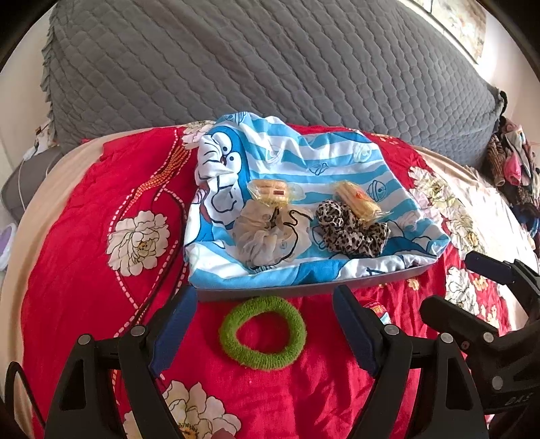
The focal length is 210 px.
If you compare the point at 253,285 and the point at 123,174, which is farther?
the point at 123,174

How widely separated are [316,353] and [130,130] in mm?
593

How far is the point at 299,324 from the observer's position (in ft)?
0.590

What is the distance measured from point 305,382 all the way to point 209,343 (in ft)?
0.333

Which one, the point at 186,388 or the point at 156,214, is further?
the point at 156,214

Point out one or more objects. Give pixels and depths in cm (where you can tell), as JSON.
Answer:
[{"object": "wrapped yellow snack", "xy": [357, 201], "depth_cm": 24.9}, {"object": "green hair tie", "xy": [263, 337]}, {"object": "beige scrunchie", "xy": [266, 233], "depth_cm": 21.6}, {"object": "leopard-print scrunchie", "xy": [351, 229], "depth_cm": 23.3}, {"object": "grey quilted headboard", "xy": [270, 67]}, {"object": "red floral cover", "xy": [84, 243]}]

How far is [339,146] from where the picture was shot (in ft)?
0.955

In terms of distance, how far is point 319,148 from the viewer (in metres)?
0.292

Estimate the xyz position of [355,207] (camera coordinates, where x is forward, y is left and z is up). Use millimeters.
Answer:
(245, -114, 31)

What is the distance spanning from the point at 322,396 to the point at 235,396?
0.277 ft

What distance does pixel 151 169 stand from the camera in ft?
0.956

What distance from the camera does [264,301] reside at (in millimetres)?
189

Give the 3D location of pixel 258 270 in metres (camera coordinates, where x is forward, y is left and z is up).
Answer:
(0.198, 0.008, -0.038)

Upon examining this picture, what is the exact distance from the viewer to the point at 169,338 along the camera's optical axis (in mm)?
73

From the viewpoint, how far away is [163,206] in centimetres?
25.5

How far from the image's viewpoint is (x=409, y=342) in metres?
0.059

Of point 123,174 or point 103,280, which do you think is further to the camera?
point 123,174

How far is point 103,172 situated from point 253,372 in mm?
374
